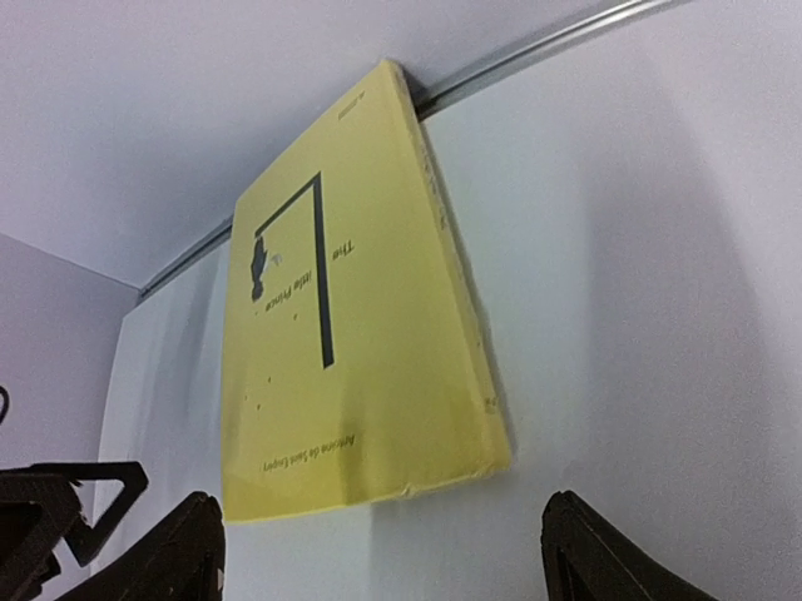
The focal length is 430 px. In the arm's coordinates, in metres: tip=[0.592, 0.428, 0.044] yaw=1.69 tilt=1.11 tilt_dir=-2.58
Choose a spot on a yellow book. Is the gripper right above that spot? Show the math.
Yellow book: pixel (360, 400)
Spot straight below the gripper: (474, 513)
Error right in the picture ≈ -0.035 m
Error up in the picture ≈ 0.039 m
Picture right, in the arm's axes = (cos(yaw), sin(yaw)) = (cos(1.69), sin(1.69)) = (-0.119, 0.993)
Picture up, in the arm's axes = (-sin(yaw), cos(yaw)) = (-0.993, -0.119)
Move = error right × picture right + error up × picture up = -0.035 × (-0.119, 0.993) + 0.039 × (-0.993, -0.119) = (-0.035, -0.039) m
Target = tip + move = (0.592, 0.428) + (-0.035, -0.039) = (0.557, 0.389) m
Length of the move = √((-0.035)² + (-0.039)²) = 0.052 m
Lined up (within 0.02 m)? 0.052 ≥ 0.02, so no
